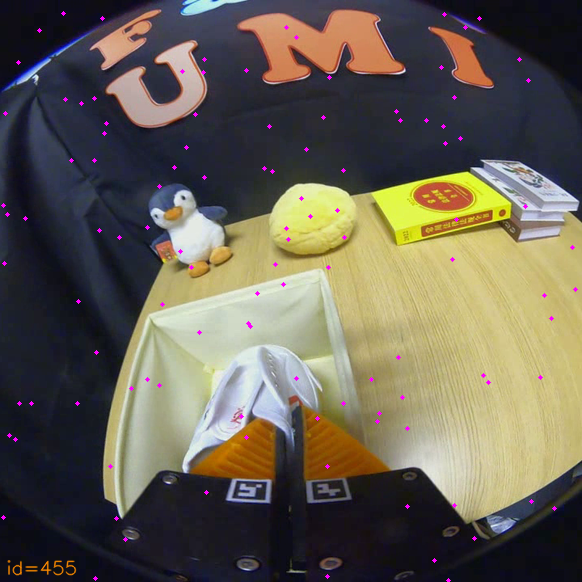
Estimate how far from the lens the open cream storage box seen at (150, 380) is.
22.4 cm
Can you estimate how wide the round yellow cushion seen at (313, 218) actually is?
15.2 cm
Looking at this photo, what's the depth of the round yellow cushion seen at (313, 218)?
41.9 cm
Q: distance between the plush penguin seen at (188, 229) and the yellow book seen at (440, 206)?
50.3 cm
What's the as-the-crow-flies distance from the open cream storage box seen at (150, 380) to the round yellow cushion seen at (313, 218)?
35.9 cm
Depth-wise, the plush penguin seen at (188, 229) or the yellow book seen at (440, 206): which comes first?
the yellow book
